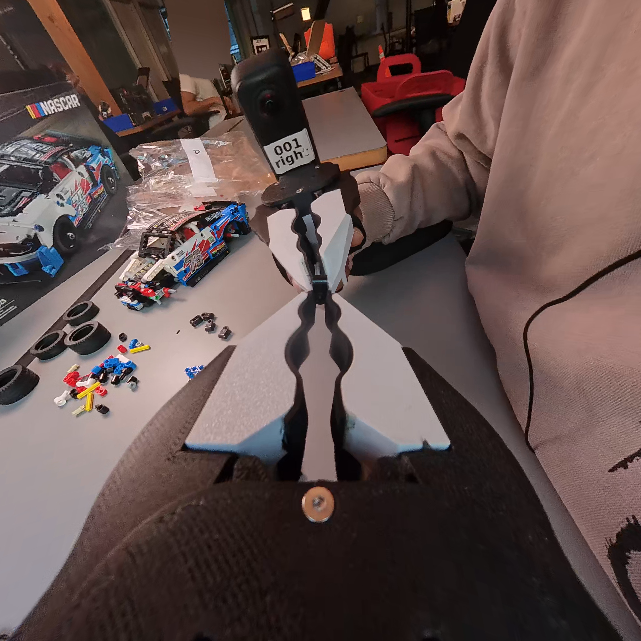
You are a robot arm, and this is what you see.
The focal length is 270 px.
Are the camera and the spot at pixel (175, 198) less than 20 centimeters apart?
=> No.
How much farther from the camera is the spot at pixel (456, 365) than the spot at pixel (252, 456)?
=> The distance from the camera to the spot at pixel (456, 365) exceeds that to the spot at pixel (252, 456) by 17.0 centimeters.
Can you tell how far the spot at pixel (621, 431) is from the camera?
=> From the viewpoint of this photo, the spot at pixel (621, 431) is 12.6 centimeters away.
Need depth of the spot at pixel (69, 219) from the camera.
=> The spot at pixel (69, 219) sits 51.4 centimeters from the camera.
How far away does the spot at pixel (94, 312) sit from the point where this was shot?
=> As far as I can tell, the spot at pixel (94, 312) is 40.9 centimeters from the camera.
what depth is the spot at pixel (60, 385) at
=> From the lens, the spot at pixel (60, 385) is about 31.9 centimeters away.
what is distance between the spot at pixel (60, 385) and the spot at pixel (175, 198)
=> The direct distance between the spot at pixel (60, 385) and the spot at pixel (175, 198) works out to 34.6 centimeters.
